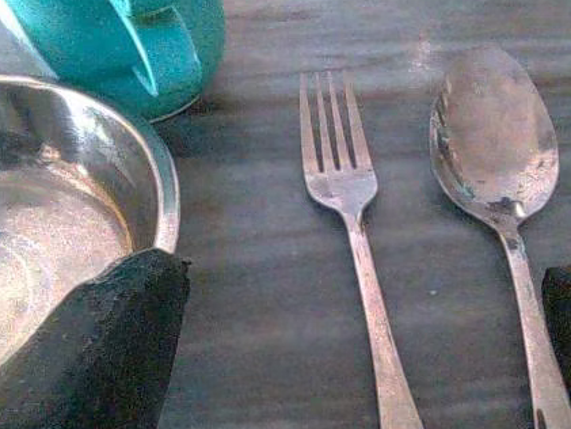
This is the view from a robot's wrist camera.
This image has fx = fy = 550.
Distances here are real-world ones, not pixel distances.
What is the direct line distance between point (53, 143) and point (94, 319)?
approximately 5 inches
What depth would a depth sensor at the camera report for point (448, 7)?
approximately 11 inches
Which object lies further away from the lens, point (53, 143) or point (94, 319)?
point (53, 143)
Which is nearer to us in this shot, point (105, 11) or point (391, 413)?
point (391, 413)
